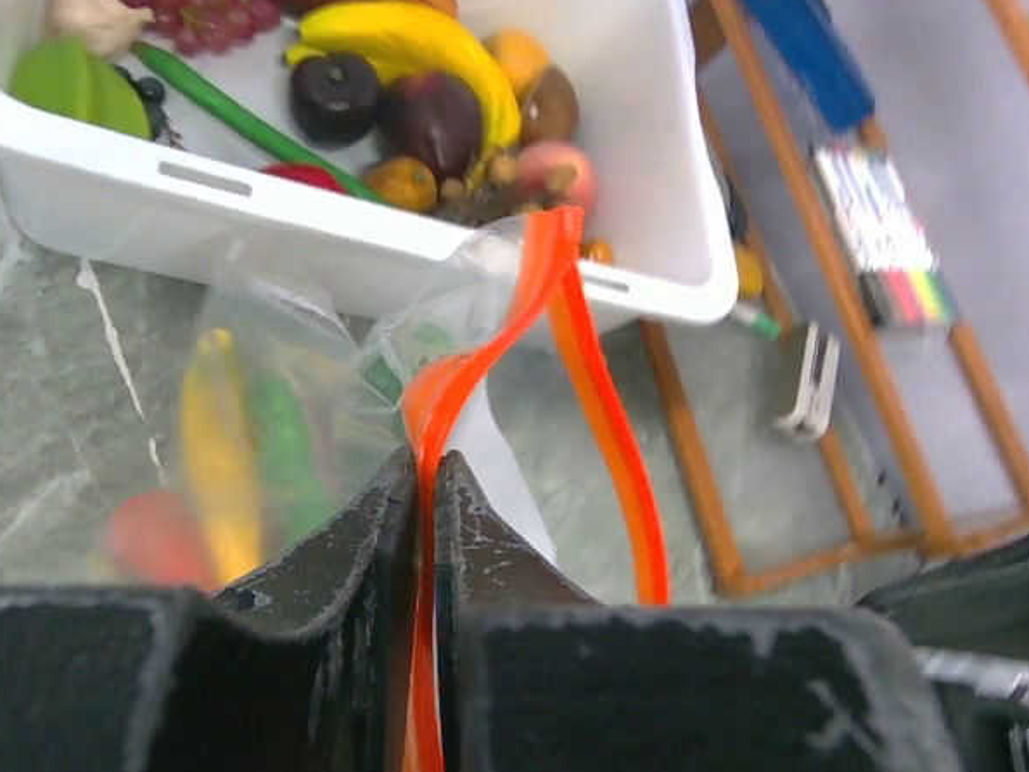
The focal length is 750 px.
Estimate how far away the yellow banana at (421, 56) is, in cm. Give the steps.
Physical span: about 15.3 cm
Endpoints: (331, 5), (519, 111)
Span in the image = sqrt((519 - 331)^2 + (111 - 5)^2) = 216 px
Distance = focal length * physical span / span in the image = 750 * 15.3 / 216 = 53.1 cm
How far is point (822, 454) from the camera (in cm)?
65.9
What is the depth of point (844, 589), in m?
0.625
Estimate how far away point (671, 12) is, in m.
0.538
